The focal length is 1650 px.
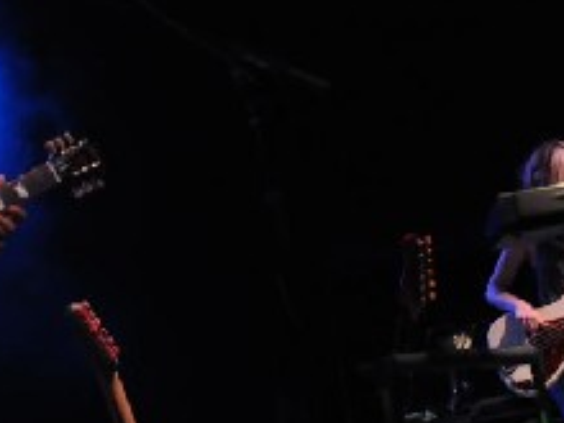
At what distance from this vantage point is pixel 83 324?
22.1 ft

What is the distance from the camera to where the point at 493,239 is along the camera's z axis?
11.9 ft

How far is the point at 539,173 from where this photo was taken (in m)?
7.08

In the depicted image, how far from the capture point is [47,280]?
9.68 meters

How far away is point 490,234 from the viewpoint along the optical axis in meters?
3.64

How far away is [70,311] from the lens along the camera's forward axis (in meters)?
6.76

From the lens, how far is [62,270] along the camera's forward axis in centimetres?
964

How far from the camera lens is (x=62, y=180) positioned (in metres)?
4.41

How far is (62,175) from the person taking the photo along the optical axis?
4418 mm
